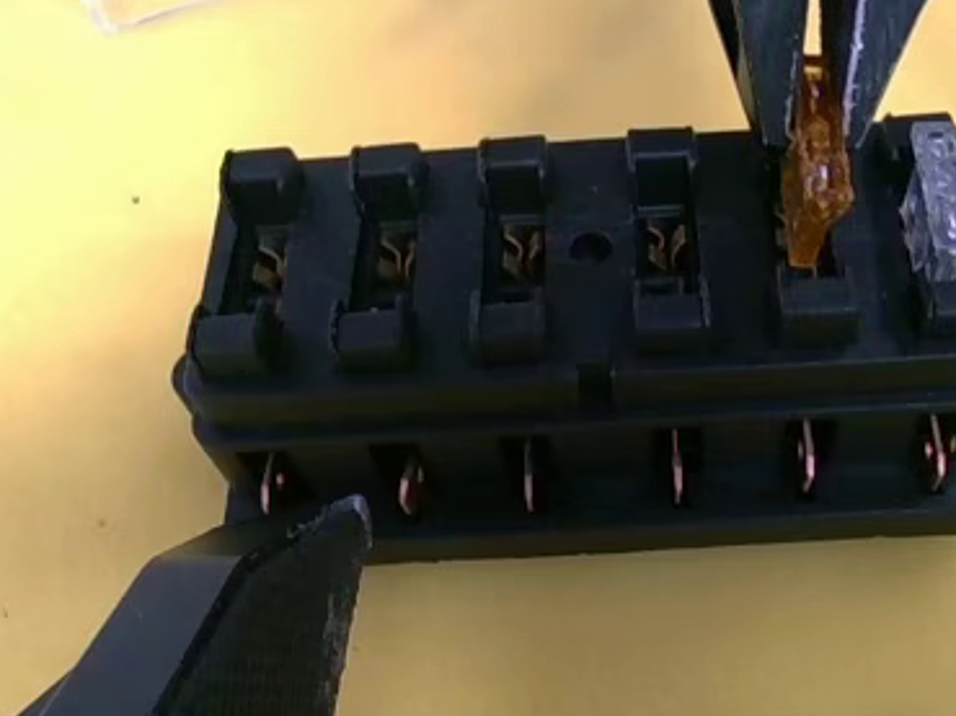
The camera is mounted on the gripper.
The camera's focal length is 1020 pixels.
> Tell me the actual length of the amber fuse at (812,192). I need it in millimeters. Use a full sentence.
The maximum extent of the amber fuse at (812,192) is roughly 23 millimeters.
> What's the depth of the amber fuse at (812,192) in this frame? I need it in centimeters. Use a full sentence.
Measured from the camera, the amber fuse at (812,192) is 11.1 centimeters away.
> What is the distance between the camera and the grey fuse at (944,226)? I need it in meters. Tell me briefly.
The depth of the grey fuse at (944,226) is 0.117 meters.
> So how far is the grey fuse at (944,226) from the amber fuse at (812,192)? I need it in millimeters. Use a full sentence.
The distance separating the grey fuse at (944,226) and the amber fuse at (812,192) is roughly 17 millimeters.
